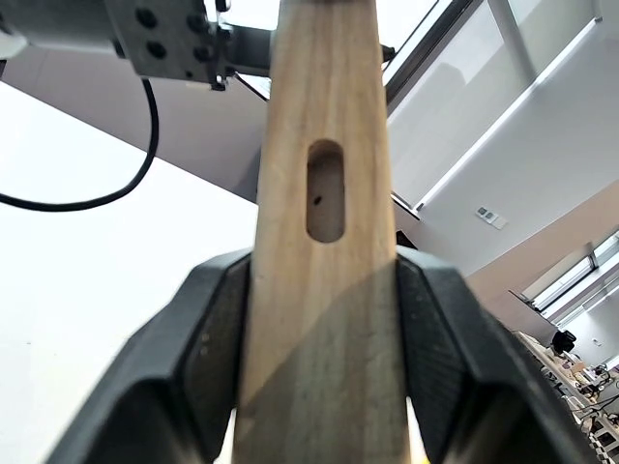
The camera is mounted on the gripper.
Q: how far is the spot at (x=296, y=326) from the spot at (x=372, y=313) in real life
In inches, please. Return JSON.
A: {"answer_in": 0.8}
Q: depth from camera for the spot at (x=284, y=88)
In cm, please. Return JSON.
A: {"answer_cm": 9.8}
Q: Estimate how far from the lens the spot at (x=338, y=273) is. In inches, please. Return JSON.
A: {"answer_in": 3.1}
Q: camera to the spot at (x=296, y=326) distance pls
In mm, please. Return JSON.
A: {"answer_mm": 75}
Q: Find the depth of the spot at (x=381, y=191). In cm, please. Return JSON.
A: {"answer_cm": 8.7}
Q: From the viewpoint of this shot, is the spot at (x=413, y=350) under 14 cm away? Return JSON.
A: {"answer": true}
